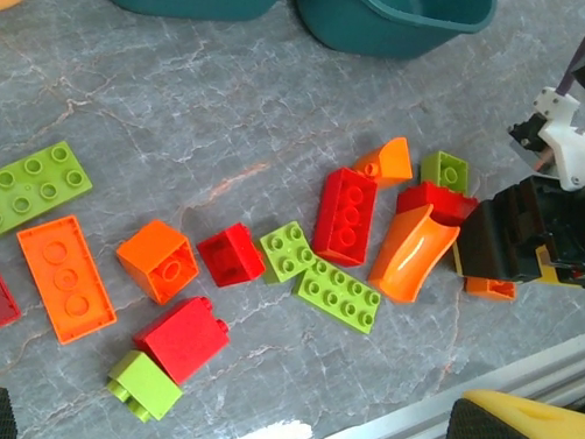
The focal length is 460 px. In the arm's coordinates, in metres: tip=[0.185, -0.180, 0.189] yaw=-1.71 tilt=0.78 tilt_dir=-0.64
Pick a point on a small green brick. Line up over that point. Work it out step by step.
Small green brick: pixel (143, 384)
Where the gripper would land: (93, 368)
Error right in the image ≈ 0.021 m
Error up in the image ≈ -0.007 m
Image right, in the arm's axes = (cos(yaw), sin(yaw)) = (cos(-1.71), sin(-1.71)) = (-0.139, -0.990)
Image up, in the arm's axes = (-sin(yaw), cos(yaw)) = (0.990, -0.139)
Move = error right × image right + error up × image up = 0.021 × (-0.139, -0.990) + (-0.007) × (0.990, -0.139) = (-0.010, -0.020) m
Goal = tip + move = (0.185, -0.180) + (-0.010, -0.020) = (0.175, -0.200) m
Distance to move = √((-0.010)² + (-0.020)²) = 0.022 m
Already lined up (within 0.02 m)? 0.022 ≥ 0.02, so no
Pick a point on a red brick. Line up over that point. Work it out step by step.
Red brick: pixel (184, 338)
Where the gripper would land: (93, 368)
Error right in the image ≈ 0.042 m
Error up in the image ≈ 0.016 m
Image right, in the arm's axes = (cos(yaw), sin(yaw)) = (cos(-1.71), sin(-1.71)) = (-0.139, -0.990)
Image up, in the arm's axes = (-sin(yaw), cos(yaw)) = (0.990, -0.139)
Move = error right × image right + error up × image up = 0.042 × (-0.139, -0.990) + 0.016 × (0.990, -0.139) = (0.010, -0.044) m
Goal = tip + move = (0.185, -0.180) + (0.010, -0.044) = (0.195, -0.224) m
Distance to move = √(0.010² + (-0.044)²) = 0.045 m
Already lined up (within 0.02 m)? 0.045 ≥ 0.02, so no
